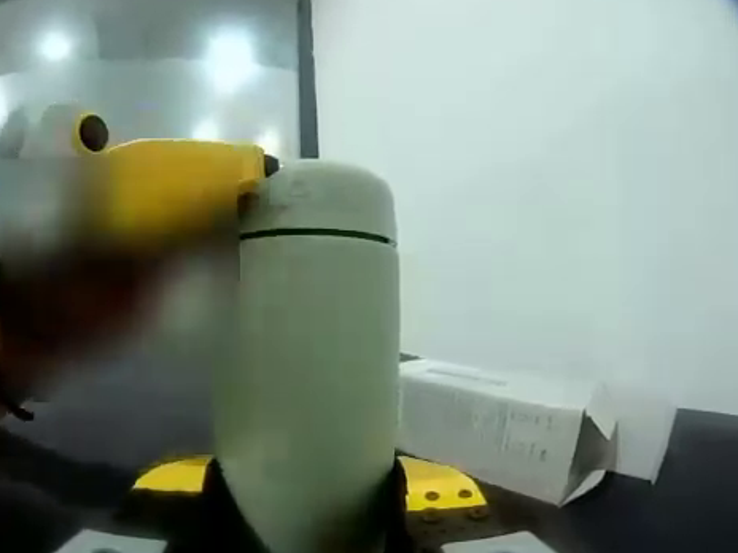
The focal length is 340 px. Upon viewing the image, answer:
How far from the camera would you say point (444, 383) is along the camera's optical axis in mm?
232

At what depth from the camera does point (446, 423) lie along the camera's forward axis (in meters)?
0.226

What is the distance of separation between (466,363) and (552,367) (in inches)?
6.88

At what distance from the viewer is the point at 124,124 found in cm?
76.6

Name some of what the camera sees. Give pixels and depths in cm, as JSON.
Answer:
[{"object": "white box", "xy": [506, 425], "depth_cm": 19.0}, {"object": "cup", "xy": [307, 386], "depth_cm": 7.4}]

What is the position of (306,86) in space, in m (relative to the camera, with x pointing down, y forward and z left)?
(-0.714, 1.096, 0.202)

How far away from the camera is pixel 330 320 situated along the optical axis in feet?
0.250

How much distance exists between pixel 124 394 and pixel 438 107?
0.740 metres

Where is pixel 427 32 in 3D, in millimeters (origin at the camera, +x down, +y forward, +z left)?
(-549, 606, -157)

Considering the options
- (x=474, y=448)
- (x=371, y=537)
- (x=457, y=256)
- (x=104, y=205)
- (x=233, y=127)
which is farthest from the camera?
(x=233, y=127)

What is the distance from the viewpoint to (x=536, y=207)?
1.483 ft

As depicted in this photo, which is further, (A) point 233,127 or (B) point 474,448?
(A) point 233,127

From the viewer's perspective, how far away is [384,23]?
2.396 ft

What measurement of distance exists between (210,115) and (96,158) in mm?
1092

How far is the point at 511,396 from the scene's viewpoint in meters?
0.194

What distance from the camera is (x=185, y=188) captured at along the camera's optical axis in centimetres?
6.6

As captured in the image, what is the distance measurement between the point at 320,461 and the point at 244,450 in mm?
20

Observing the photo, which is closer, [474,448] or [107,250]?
[107,250]
